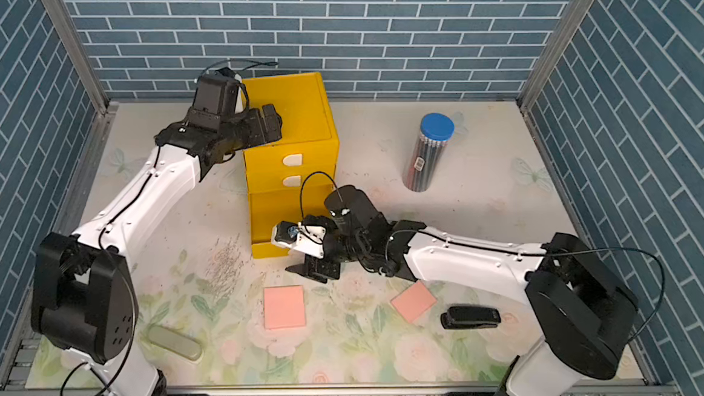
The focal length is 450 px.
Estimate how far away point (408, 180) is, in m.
1.05
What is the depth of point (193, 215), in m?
1.02
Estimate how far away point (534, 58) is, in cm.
117.2
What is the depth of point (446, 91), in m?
1.26
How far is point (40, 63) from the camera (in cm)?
99.1
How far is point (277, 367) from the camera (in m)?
0.81
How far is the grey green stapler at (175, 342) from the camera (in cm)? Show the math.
Endpoints: (148, 332), (202, 352)
Real span ≈ 11.0 cm
Span in pixels = √((202 - 148)² + (352 - 332)²) = 58 px
Distance = focal length · real span / span in pixels = 450 · 11.0 / 58 = 85.3 cm
